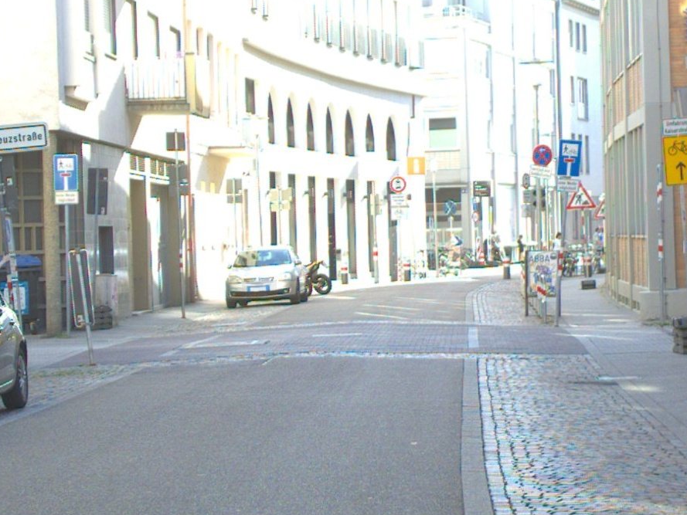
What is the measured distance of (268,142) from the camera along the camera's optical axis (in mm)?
71576

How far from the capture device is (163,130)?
5721cm

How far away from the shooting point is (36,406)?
2576 centimetres

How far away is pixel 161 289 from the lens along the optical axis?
59240mm

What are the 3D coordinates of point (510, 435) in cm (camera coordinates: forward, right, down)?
(2004, 126, 134)

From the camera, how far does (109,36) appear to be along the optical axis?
48529 millimetres

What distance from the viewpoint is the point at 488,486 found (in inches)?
630

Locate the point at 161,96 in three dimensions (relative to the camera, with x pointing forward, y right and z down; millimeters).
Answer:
(55336, -3795, -3331)

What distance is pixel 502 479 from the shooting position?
16555 millimetres

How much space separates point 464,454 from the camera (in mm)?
18288

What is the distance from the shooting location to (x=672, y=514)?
47.0 feet
